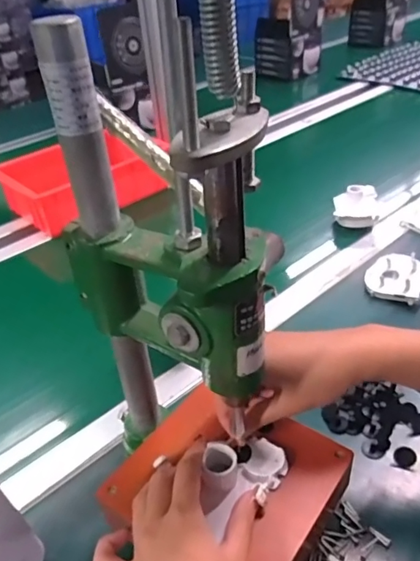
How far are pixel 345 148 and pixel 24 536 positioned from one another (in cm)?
121.0

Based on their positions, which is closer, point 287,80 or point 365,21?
point 287,80

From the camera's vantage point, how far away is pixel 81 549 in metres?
0.416

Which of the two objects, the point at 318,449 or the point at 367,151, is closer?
the point at 318,449

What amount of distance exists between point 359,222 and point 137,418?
1.630ft

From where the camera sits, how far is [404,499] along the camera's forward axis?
0.439 metres

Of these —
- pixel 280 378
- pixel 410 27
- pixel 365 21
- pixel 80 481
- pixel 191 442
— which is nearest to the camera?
pixel 280 378

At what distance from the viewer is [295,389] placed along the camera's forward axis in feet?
1.203

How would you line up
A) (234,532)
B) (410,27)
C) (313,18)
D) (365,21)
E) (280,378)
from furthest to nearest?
(410,27)
(365,21)
(313,18)
(280,378)
(234,532)

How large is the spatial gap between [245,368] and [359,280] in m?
0.410

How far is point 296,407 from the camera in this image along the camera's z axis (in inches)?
14.54

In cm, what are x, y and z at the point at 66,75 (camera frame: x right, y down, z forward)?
(-8.0, -11.3, 26.9)

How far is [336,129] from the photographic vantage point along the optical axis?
1.272 m

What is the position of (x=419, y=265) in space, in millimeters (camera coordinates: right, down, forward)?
(273, -19, 641)

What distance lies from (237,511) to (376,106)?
126.0 centimetres

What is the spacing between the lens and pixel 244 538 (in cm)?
32.8

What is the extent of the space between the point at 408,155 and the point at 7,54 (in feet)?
6.548

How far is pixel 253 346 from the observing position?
30.2 cm

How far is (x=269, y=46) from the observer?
1.511 meters

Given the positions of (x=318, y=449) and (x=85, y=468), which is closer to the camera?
(x=318, y=449)

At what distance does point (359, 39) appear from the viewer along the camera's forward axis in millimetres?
1842

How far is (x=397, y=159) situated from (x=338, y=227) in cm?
78.9

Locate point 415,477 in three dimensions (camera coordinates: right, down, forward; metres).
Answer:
(0.189, 0.181, 0.448)
